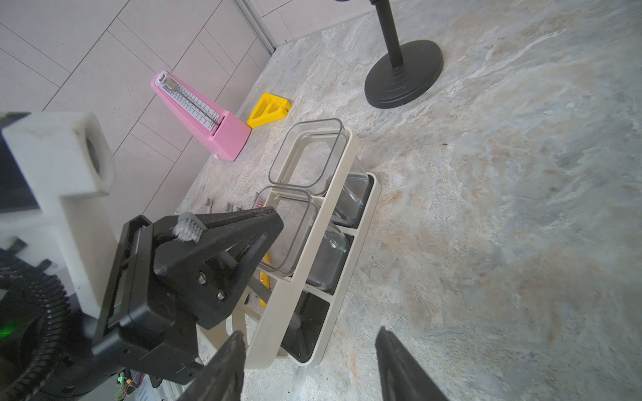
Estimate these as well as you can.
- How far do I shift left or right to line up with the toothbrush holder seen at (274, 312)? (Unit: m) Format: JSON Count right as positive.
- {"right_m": -0.030}
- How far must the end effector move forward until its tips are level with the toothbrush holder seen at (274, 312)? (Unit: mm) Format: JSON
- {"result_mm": 66}
